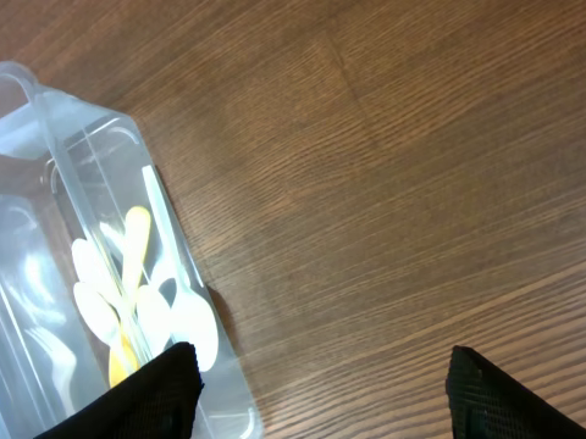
Q: So how far away from us is the point at (217, 196) in this picture (centimetres)?
A: 31.5 cm.
Q: For this photo, is the point at (438, 349) or the point at (209, 285) closer to the camera?
A: The point at (438, 349).
Q: Can you tell how far the point at (473, 143) is from the camera (centimetres)?
A: 25.3 cm.
Q: From where the camera stands, is the point at (57, 251) or the point at (313, 332) closer?
A: The point at (313, 332).
Q: At what distance from the camera does the point at (61, 360) appear (centimetres)?
A: 37.4 cm.
